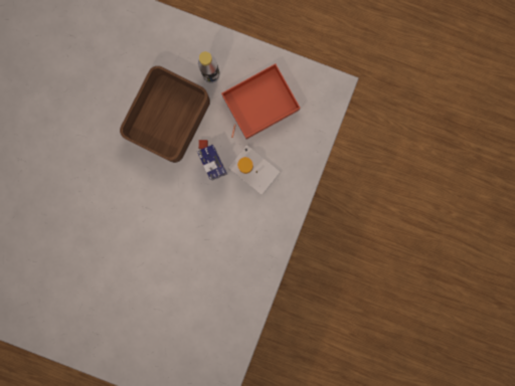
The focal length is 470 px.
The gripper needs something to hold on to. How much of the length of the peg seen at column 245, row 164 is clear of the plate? 2 inches.
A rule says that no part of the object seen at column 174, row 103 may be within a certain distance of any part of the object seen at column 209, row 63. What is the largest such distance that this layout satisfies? 1 inch.
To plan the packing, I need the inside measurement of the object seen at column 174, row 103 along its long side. 7 inches.
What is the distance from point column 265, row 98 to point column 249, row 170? 8 inches.
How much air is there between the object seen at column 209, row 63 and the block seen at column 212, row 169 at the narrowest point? 7 inches.
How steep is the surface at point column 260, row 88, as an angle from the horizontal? 0 deg.
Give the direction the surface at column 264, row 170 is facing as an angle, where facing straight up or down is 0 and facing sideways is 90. 0 deg.
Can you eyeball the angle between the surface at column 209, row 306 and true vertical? 90 deg.
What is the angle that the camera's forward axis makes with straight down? 1 deg.
